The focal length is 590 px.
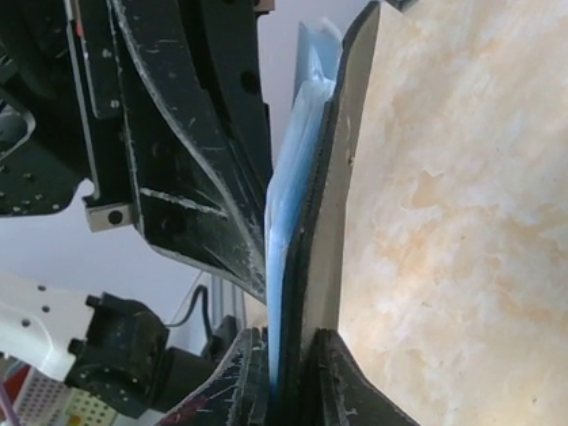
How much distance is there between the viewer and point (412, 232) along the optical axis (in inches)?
15.46

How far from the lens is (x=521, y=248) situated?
292 mm

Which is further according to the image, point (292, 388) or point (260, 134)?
point (260, 134)

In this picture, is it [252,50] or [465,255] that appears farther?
[465,255]

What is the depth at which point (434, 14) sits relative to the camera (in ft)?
1.707

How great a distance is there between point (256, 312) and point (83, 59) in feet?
1.343

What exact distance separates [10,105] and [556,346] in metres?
0.288

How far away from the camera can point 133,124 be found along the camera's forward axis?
22.2 centimetres

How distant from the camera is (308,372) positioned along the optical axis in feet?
0.388

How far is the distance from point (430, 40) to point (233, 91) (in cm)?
34.2

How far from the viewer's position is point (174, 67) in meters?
0.207

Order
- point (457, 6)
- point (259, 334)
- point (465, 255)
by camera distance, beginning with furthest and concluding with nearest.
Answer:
point (457, 6) → point (465, 255) → point (259, 334)

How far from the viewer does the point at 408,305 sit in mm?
359

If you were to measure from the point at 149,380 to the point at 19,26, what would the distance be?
33.4 cm

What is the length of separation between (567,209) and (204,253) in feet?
0.577

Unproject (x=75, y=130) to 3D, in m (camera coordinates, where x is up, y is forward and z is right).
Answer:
(0.043, 0.318, -0.110)

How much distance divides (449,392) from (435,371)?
1.8 cm

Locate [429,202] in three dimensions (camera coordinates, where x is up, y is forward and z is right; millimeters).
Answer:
(7, 392, 98)

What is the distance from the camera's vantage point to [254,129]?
20.9 cm

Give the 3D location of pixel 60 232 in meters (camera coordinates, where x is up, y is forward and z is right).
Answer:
(-0.028, 0.811, -0.304)

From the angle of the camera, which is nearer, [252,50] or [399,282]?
[252,50]

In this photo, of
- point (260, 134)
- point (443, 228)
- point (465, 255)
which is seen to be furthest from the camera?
point (443, 228)

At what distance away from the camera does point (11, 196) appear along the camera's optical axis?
34.1cm
